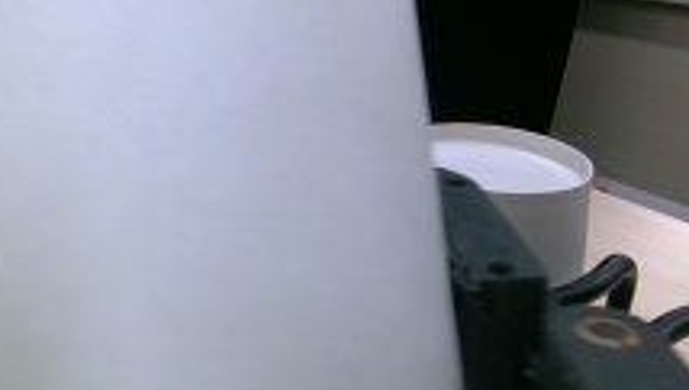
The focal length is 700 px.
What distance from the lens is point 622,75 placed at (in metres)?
1.751

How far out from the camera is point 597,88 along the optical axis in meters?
1.807

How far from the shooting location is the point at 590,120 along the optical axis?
183.2cm

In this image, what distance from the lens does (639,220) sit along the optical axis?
537 mm

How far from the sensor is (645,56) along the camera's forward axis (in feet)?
5.597

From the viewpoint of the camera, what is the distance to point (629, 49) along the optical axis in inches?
68.00

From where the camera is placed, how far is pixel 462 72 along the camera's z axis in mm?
1404

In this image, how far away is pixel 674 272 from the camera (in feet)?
1.528

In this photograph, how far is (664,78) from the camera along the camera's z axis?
66.24 inches
